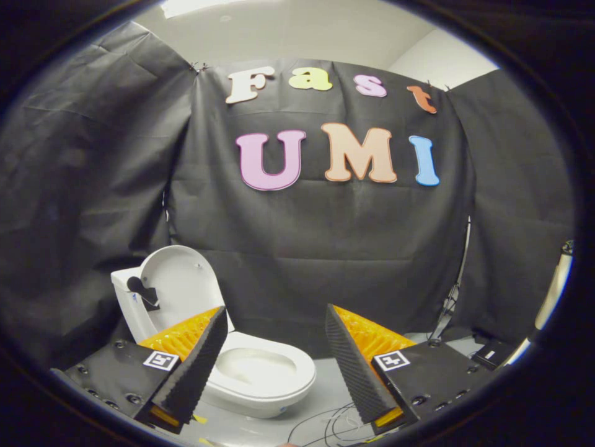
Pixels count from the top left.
<question>Checking: how far is the toilet at 260,372 from my camera right now?
[A] 47.2 cm [B] 209.3 cm [C] 127.4 cm [D] 77.6 cm</question>
<answer>[A]</answer>
<question>Checking: how far is pixel 203,138 from my camera right now?
[A] 55.3 cm [B] 84.4 cm</question>
<answer>[B]</answer>
<question>Checking: how far is pixel 294,333 from my camera right now?
[A] 83.4 cm [B] 170.2 cm [C] 40.8 cm</question>
<answer>[A]</answer>
